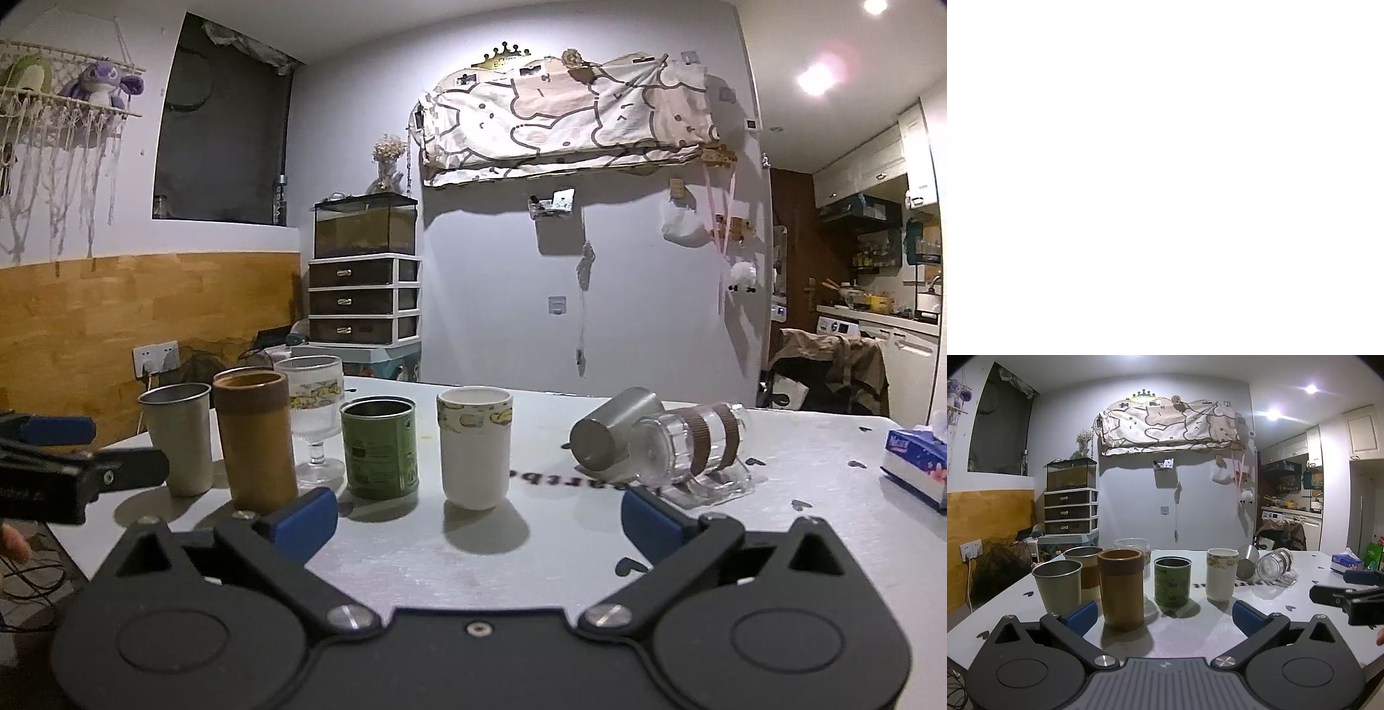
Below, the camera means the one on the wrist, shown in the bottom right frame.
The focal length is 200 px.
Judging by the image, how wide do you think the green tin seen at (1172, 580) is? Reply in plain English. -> 6.7cm or so.
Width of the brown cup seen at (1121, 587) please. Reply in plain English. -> My estimate is 6.7cm.
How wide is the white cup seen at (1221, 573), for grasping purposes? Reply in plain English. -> Roughly 6.0cm.
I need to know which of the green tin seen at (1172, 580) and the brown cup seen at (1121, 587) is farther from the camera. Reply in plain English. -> The green tin is deeper.
